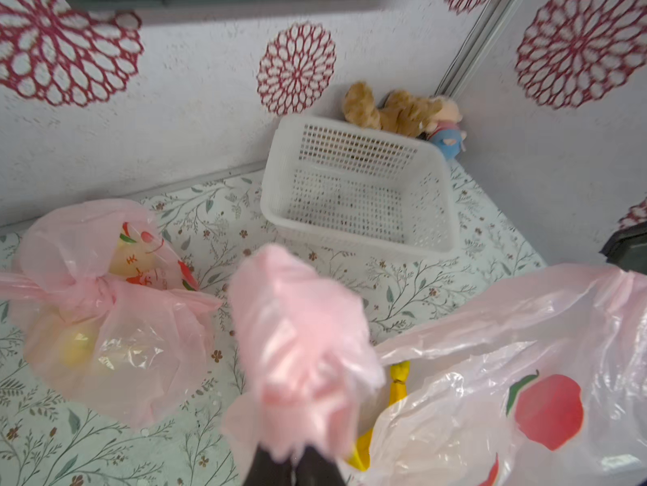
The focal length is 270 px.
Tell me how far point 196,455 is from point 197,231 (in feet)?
1.08

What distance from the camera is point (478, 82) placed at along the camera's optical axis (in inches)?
28.59

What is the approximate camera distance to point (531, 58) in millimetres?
623

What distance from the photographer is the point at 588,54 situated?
0.55m

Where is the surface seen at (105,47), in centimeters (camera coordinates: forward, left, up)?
(33.0, 28.9, 24.3)

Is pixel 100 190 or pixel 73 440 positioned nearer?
pixel 73 440

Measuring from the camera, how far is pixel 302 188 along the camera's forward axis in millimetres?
581

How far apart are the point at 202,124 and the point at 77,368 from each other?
15.91 inches

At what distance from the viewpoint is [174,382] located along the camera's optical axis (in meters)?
0.32

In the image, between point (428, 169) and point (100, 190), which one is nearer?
point (100, 190)

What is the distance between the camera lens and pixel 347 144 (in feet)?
1.91

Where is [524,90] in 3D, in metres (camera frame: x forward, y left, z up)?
(0.650, -0.447, 0.321)

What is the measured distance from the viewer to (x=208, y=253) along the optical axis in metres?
0.48

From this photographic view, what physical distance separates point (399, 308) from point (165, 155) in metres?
0.52

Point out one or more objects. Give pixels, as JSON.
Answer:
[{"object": "banana", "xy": [398, 378]}]

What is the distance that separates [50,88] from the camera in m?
0.33

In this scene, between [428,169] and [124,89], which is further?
[428,169]

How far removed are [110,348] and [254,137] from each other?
447 millimetres
